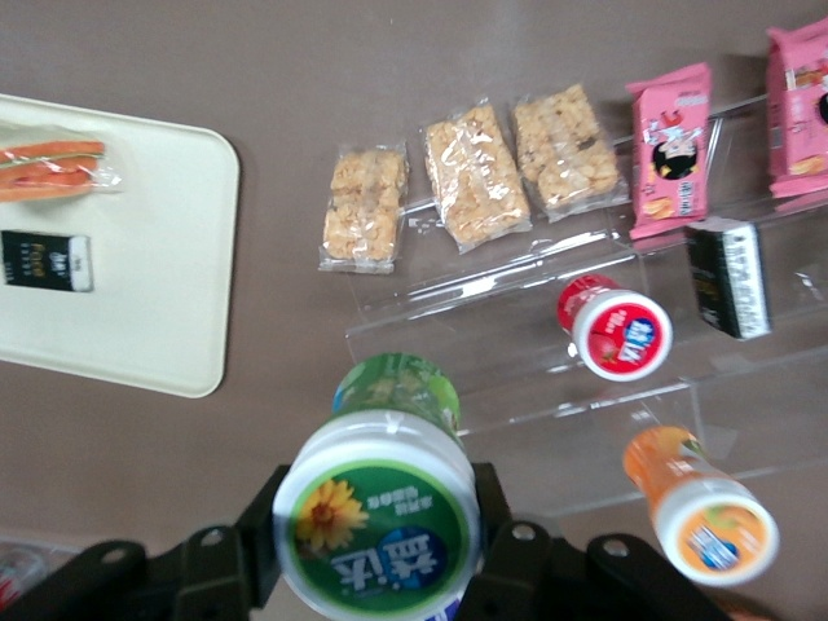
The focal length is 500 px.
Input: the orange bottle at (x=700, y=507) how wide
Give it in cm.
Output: The orange bottle at (x=700, y=507): about 5.2 cm.
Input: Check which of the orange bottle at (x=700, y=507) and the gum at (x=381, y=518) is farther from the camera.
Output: It would be the orange bottle.
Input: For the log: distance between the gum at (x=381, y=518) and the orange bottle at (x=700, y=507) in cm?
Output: Around 21.0 cm.
